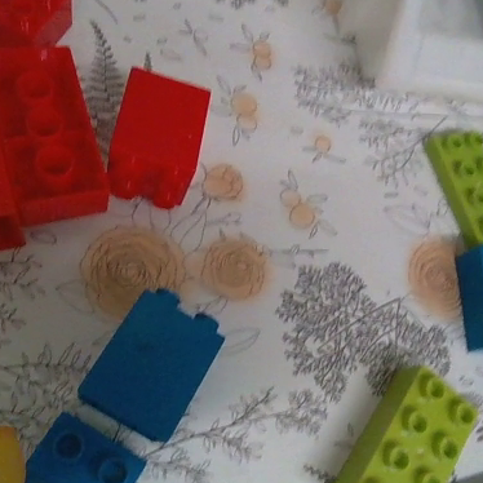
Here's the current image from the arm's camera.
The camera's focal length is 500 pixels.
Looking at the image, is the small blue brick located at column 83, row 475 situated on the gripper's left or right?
Left
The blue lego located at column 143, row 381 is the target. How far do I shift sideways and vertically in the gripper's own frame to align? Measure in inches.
1.5 in to the left / 1.2 in down
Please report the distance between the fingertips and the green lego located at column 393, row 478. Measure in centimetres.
11.2 cm
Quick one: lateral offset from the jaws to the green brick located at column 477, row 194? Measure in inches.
4.2 in to the right
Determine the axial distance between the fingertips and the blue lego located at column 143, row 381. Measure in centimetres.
5.5 cm
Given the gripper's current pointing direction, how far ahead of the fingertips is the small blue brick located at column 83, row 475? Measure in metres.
0.038 m
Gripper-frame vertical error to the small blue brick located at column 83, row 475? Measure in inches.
2.0 in down
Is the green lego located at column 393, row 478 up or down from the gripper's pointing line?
Down
